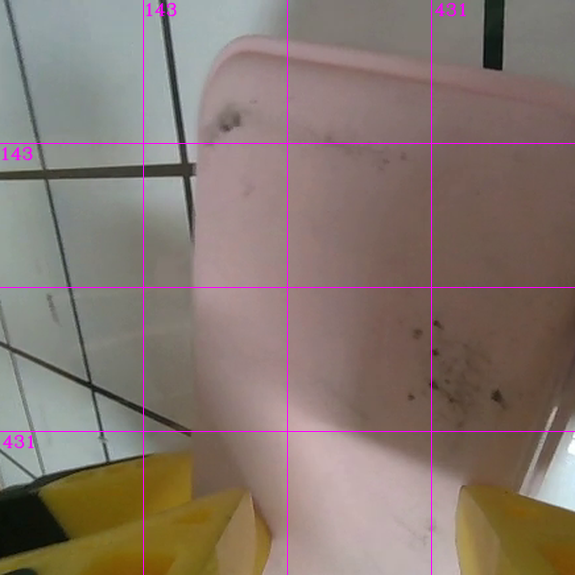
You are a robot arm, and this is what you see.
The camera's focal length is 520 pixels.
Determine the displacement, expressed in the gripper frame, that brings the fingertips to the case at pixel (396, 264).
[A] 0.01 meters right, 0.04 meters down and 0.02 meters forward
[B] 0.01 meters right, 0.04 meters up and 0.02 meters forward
B
